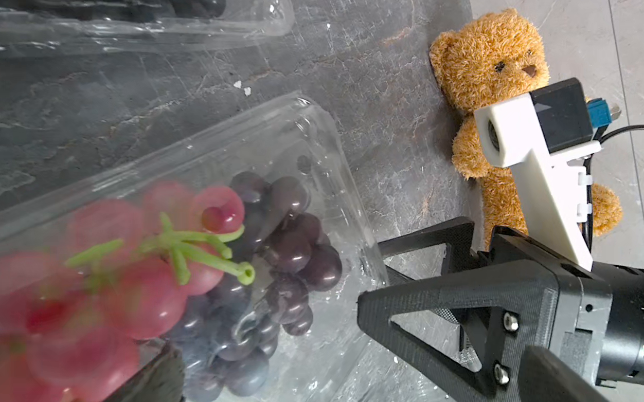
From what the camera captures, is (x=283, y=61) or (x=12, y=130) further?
(x=283, y=61)

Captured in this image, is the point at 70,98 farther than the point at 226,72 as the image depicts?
No

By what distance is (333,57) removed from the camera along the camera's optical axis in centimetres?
28.3

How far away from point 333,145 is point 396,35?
0.540 feet

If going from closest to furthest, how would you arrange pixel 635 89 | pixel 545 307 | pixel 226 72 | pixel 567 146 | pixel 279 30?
pixel 545 307
pixel 567 146
pixel 226 72
pixel 279 30
pixel 635 89

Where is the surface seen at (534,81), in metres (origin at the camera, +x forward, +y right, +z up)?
(0.354, 0.235, 0.124)

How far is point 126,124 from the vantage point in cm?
17.6

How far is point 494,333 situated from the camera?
142 mm

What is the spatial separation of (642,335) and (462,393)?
0.087 meters

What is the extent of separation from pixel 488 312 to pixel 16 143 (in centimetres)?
20.5

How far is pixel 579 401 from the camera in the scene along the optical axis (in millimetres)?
71

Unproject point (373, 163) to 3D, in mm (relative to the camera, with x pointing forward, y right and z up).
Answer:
(311, 48, 33)

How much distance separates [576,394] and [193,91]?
0.673 ft

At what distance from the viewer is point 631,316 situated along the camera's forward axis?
14.5cm

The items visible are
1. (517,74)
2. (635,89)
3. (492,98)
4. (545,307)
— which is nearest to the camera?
(545,307)

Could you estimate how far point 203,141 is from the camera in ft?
0.665

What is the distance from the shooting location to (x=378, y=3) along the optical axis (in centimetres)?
33.6

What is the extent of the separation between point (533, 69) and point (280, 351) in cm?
36.6

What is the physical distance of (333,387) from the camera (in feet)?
0.845

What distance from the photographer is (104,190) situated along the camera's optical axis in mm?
169

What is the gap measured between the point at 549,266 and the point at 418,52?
0.311 m

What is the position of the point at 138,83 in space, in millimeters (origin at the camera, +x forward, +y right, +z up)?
(181, -91, 56)

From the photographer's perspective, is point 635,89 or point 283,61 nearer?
point 283,61
